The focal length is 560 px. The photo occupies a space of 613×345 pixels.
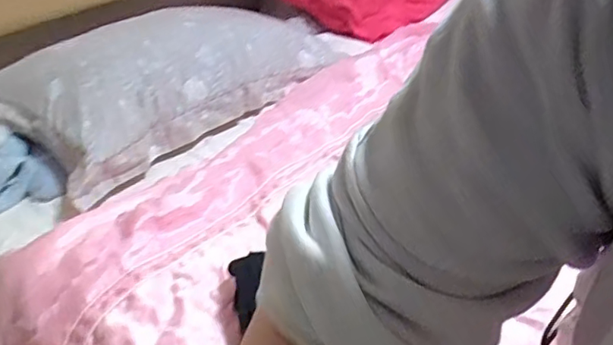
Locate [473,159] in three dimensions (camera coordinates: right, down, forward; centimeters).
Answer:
(7.2, -0.5, 24.2)

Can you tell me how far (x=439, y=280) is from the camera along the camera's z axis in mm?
262

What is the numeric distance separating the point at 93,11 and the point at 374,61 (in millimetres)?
616

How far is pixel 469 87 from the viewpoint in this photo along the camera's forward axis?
23.8 centimetres

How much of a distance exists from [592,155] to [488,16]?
0.068 m

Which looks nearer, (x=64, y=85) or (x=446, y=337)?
(x=446, y=337)

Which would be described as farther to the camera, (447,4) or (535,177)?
(447,4)

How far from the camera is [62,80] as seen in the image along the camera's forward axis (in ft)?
3.051

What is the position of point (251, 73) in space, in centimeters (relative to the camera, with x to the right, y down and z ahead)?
(-10.6, -19.1, 108.1)

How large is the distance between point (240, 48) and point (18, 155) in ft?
1.478

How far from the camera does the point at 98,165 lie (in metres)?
0.830

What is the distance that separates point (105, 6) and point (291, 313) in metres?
1.086

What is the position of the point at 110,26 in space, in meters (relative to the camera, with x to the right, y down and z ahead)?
(-0.406, -0.301, 1.158)

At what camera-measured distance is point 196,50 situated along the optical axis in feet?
3.517

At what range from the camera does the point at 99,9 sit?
1.200 meters

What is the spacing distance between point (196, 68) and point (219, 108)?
85 mm

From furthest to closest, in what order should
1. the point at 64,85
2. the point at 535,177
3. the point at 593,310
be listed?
1. the point at 64,85
2. the point at 593,310
3. the point at 535,177

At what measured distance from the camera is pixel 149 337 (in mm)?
597

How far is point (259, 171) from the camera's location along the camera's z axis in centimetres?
86.7

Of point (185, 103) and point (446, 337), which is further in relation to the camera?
point (185, 103)

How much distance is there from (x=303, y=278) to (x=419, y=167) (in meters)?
0.076

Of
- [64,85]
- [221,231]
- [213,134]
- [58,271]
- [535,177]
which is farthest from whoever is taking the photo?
[213,134]

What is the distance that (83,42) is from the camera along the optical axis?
1.086m
